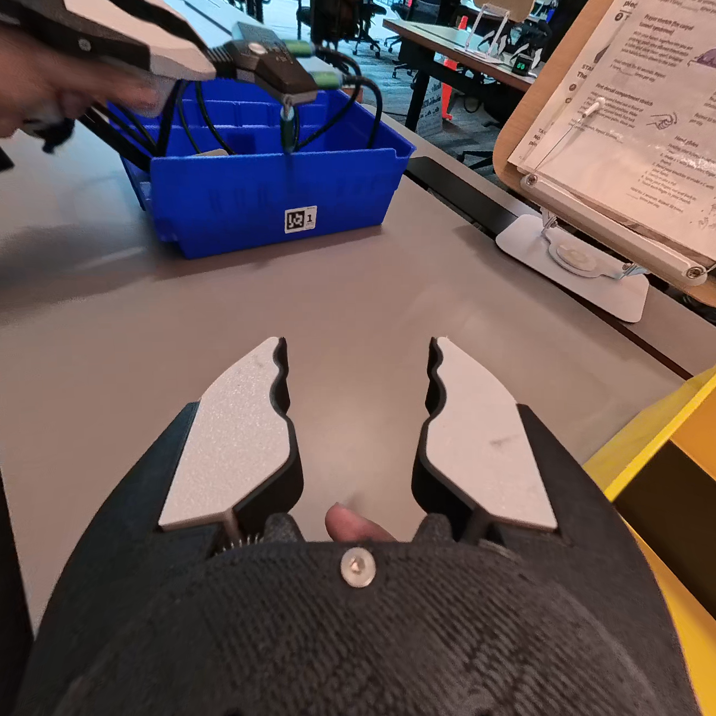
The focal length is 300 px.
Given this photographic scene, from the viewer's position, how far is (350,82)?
0.301 metres

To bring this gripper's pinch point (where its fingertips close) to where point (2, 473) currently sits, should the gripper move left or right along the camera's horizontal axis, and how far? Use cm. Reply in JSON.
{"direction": "left", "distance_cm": 22.1}

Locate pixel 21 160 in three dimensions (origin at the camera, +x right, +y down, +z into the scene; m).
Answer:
(-0.408, -0.239, 0.365)

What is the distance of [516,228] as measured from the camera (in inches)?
19.78

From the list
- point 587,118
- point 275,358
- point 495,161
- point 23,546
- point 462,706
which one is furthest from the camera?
point 495,161

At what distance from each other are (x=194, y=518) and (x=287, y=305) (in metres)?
0.270

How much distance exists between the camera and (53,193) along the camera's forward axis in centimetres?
34.2

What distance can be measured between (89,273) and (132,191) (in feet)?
0.502

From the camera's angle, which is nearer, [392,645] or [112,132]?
[392,645]

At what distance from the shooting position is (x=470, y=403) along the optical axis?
90 millimetres

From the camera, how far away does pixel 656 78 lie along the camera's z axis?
302mm

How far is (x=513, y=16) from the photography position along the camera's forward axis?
1.357 metres

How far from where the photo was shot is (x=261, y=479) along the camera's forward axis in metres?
0.068

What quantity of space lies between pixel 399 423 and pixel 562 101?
1.345ft

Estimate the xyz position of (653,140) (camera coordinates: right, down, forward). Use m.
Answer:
(0.304, -0.223, 0.309)

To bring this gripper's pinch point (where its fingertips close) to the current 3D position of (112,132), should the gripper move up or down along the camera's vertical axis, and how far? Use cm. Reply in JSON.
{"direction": "up", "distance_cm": 18.9}

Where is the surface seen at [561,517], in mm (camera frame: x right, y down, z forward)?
(42, 32, 61)

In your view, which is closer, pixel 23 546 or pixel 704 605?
pixel 23 546

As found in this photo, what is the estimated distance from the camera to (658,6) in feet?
0.963

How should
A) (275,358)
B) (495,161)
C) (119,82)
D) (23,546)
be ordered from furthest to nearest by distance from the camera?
1. (495,161)
2. (119,82)
3. (23,546)
4. (275,358)

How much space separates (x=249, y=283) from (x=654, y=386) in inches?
18.53

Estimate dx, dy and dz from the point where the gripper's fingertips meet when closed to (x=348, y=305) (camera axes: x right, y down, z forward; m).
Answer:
(-0.010, -0.049, 0.185)

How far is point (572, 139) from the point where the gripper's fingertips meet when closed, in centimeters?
39.3

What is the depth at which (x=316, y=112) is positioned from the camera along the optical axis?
0.463 m

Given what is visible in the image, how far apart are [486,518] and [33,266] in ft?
1.354

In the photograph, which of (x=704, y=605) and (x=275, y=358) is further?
(x=704, y=605)

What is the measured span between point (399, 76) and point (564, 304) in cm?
504.0
